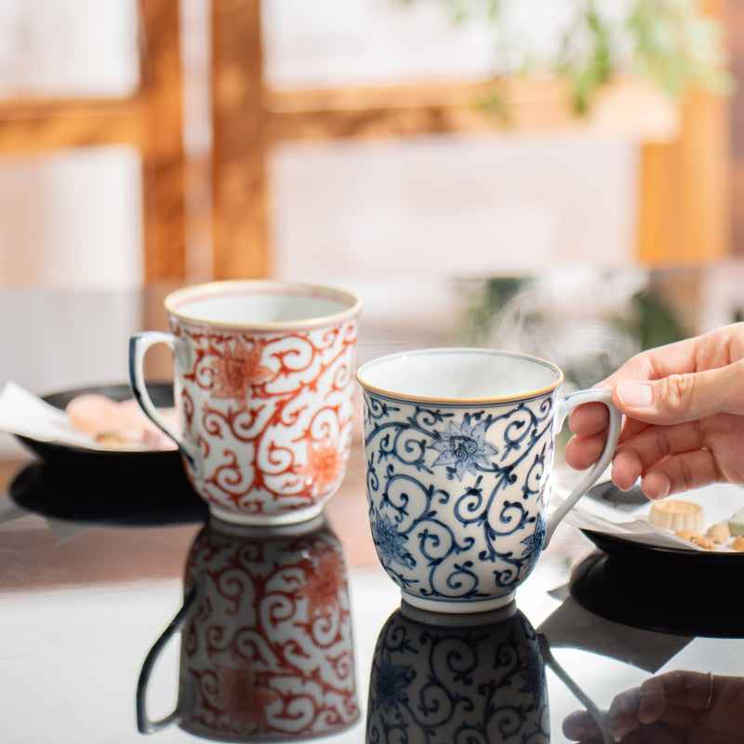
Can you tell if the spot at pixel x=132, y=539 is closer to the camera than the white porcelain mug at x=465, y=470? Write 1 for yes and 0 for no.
0
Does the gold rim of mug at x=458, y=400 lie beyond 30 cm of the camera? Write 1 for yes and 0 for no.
1
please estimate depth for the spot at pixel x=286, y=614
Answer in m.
0.680 m
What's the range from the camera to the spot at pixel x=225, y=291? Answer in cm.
80.3 cm
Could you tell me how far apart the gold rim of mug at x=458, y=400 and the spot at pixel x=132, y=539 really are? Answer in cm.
19.9 cm
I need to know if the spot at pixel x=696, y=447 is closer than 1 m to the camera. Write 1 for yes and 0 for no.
1
